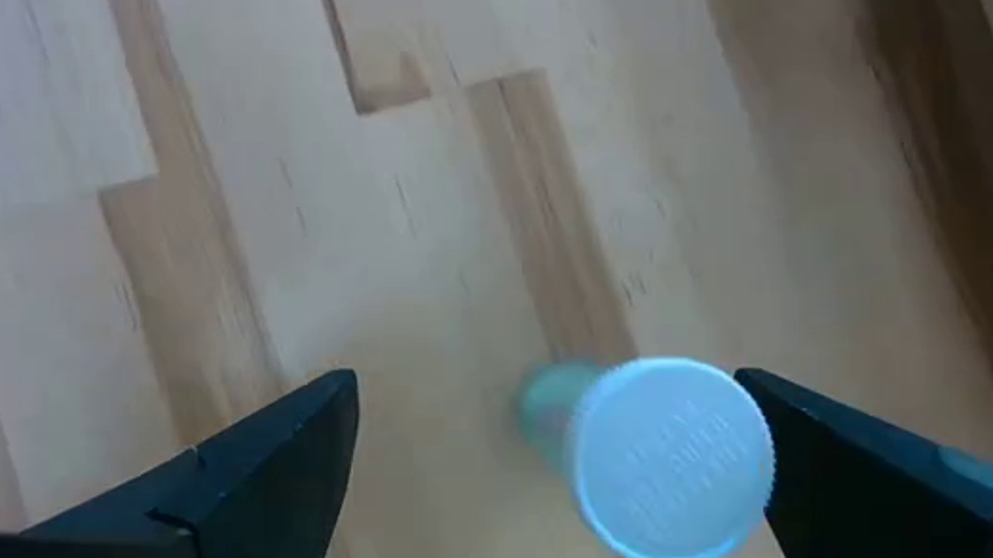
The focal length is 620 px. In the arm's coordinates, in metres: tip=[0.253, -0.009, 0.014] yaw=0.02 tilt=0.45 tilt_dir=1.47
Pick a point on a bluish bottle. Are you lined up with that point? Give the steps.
Bluish bottle: pixel (674, 462)
Spot straight below the gripper: (564, 409)
Gap right in the picture ≈ 0.010 m
Gap up in the picture ≈ -0.004 m
Picture right, in the arm's axes = (cos(yaw), sin(yaw)) = (cos(0.02), sin(0.02)) = (1.000, 0.020)
Picture up, in the arm's axes = (-sin(yaw), cos(yaw)) = (-0.020, 1.000)
Move = gap right * picture right + gap up * picture up = 0.010 * (1.000, 0.020) + (-0.004) * (-0.020, 1.000) = (0.010, -0.004) m
Goal = tip + move = (0.253, -0.009) + (0.010, -0.004) = (0.263, -0.013) m
Length of the move = sqrt(0.010^2 + (-0.004)^2) = 0.011 m
Lined up (within 0.02 m)? 0.011 < 0.02, so yes
